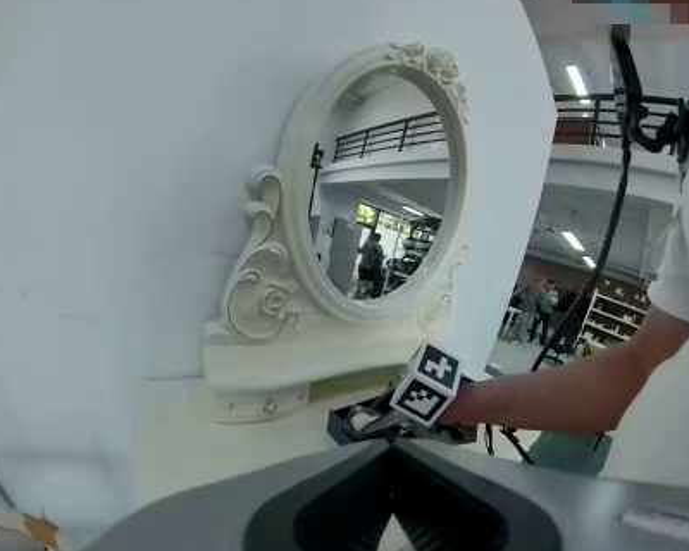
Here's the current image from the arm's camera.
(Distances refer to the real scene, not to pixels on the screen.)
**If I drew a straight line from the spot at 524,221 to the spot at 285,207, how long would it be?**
1.218m

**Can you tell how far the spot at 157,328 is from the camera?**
0.449m

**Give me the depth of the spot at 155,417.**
0.371m

